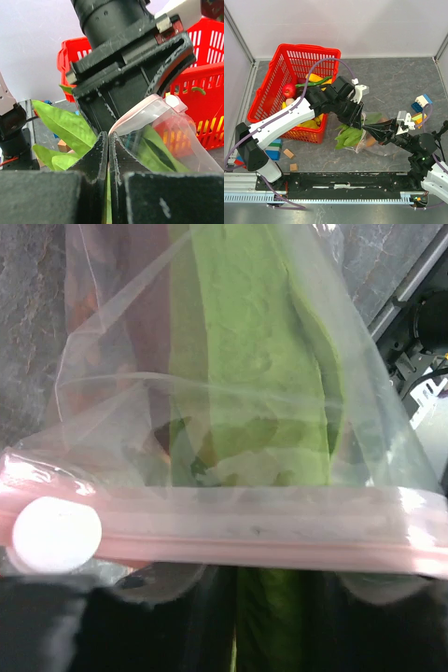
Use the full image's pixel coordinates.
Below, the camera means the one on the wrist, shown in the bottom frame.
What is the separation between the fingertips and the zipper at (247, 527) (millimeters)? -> 55 mm
